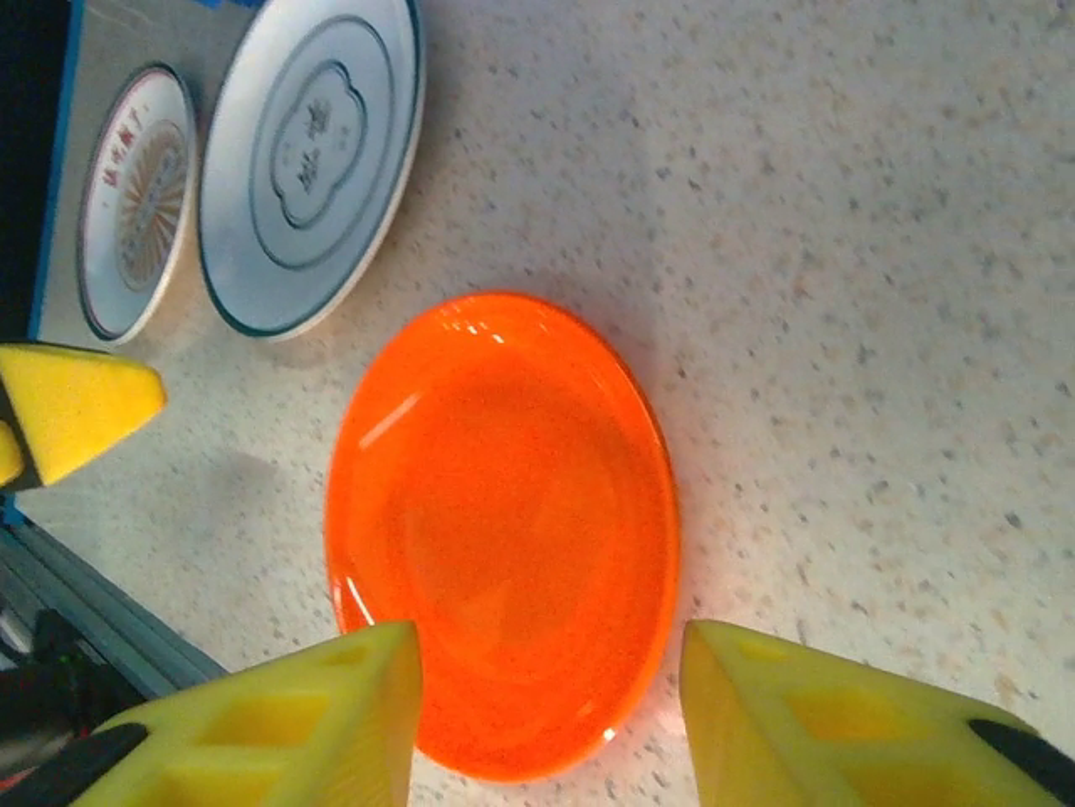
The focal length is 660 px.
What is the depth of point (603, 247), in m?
0.21
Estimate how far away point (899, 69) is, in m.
0.16
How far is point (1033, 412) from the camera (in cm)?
13.6
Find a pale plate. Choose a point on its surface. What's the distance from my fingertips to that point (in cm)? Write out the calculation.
Where the fingertips would meet: at (549, 654), depth ≈ 9.3 cm
Pale plate: at (143, 168), depth ≈ 44.5 cm
Ahead = object depth - fingertip depth = 44.5 - 9.3 = 35.2 cm
Right of the fingertips ≈ -27.2 cm
Down from the fingertips ≈ -19.9 cm
Total distance = sqrt(ahead^2 + right^2 + down^2) = sqrt(35.2^2 + (-27.2)^2 + (-19.9)^2) = 48.7 cm
